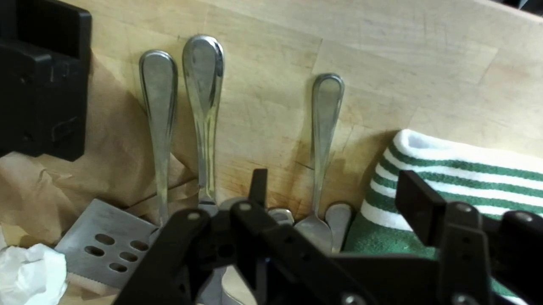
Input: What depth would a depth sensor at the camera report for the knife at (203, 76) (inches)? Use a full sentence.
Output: From the lens, the knife at (203, 76) is about 7.7 inches away.
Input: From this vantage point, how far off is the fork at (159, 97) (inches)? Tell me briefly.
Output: The scene depth at the fork at (159, 97) is 8.0 inches.
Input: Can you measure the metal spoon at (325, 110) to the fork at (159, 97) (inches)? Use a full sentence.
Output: In the real scene, the metal spoon at (325, 110) and the fork at (159, 97) are separated by 4.3 inches, point to point.
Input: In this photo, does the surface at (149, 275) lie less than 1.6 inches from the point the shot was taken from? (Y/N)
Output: N.
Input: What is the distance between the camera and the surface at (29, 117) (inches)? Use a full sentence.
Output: The distance from the camera to the surface at (29, 117) is 6.6 inches.
